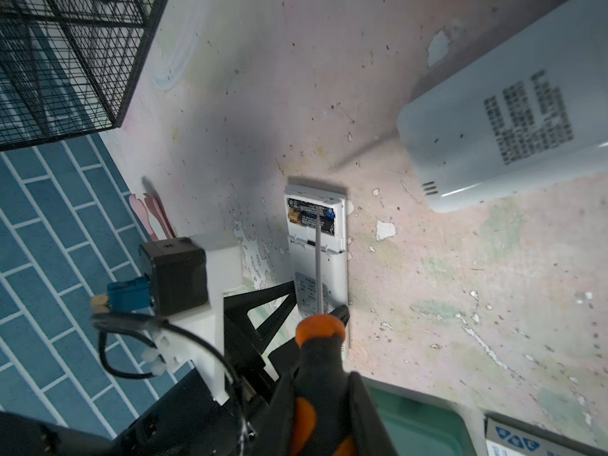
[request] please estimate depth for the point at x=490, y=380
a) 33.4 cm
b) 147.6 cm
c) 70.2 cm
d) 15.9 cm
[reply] d
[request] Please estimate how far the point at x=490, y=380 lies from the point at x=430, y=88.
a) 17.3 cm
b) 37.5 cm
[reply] a
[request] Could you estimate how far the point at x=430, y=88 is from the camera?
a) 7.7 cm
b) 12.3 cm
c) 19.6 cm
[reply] b
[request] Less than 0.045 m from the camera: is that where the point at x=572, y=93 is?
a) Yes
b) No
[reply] b
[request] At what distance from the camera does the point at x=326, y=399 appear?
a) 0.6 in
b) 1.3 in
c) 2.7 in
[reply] c
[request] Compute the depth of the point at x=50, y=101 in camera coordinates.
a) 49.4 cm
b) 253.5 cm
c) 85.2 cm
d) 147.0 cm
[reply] a
